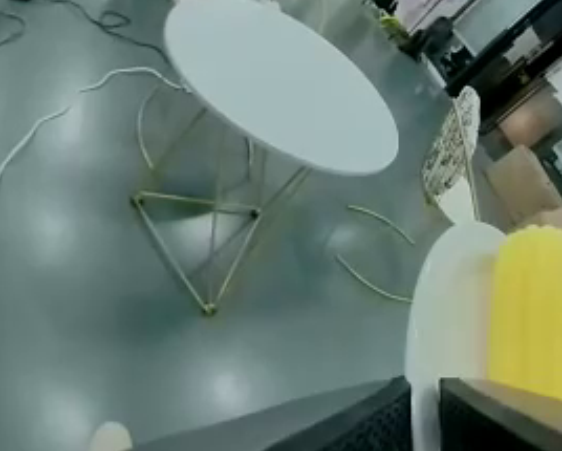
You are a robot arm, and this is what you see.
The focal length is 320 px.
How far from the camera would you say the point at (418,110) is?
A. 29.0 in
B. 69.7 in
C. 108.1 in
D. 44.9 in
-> C. 108.1 in
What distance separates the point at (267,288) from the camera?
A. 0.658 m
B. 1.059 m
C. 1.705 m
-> B. 1.059 m
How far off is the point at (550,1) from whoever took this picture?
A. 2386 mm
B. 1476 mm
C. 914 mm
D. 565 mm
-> A. 2386 mm
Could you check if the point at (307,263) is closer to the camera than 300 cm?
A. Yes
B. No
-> A. Yes
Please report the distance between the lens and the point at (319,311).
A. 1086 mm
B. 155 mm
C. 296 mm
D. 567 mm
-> A. 1086 mm
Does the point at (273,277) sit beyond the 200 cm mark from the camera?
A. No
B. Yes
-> A. No
